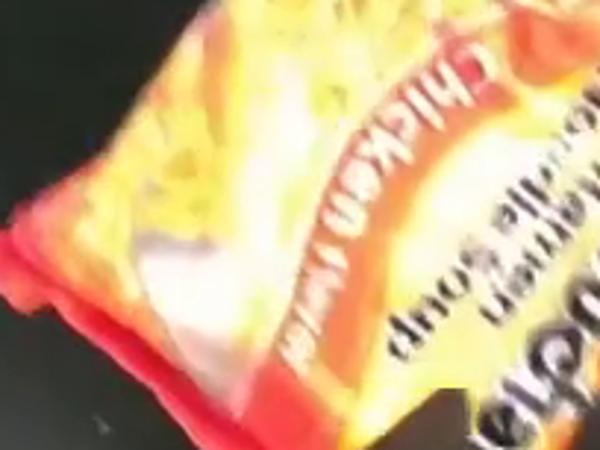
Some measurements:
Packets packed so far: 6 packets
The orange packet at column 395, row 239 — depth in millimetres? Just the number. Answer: 184
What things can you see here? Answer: A packet of ramen noodle soup on a dark background.
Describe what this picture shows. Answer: A blurry close-up shows a shiny yellow and red packet of chicken flavor ramen noodle soup, tilted against a dark background.
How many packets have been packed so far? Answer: 6 packets have been packed so far.
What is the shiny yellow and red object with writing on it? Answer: A packet of instant noodles
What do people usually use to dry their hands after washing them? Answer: A towel
